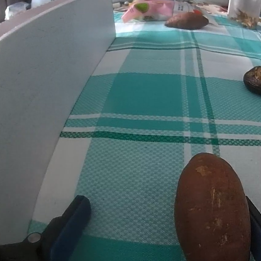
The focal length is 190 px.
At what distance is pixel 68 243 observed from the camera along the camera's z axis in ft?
0.252

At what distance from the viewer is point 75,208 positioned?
0.096 m

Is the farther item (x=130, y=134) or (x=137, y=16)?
(x=137, y=16)

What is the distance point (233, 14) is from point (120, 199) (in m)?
0.494

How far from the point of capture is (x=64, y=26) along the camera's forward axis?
0.495 ft

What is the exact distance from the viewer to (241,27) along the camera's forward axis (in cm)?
34.6

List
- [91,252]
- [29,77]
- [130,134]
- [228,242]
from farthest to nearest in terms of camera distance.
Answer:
[130,134], [29,77], [91,252], [228,242]

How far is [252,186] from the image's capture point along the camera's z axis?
0.106m

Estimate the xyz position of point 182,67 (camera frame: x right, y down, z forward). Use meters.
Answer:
(0.061, -0.079, 0.217)

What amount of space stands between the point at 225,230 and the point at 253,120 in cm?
12.0

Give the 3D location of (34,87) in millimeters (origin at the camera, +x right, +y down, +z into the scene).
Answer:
(-71, -32, 124)

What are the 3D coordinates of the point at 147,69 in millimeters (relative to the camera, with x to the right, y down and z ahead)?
(18, -75, 221)

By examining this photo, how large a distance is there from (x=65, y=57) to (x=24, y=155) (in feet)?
0.324

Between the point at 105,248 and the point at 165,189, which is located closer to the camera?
the point at 105,248

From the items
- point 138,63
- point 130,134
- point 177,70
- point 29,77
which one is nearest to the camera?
point 29,77

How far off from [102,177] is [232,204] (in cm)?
8.7

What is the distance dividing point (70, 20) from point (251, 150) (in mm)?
203

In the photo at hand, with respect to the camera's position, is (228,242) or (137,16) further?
(137,16)

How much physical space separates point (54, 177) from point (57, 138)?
3.8 cm

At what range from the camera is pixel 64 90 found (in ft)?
0.554

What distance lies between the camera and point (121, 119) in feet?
0.544

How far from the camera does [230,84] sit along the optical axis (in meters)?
0.185

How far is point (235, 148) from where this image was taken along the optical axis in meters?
0.129
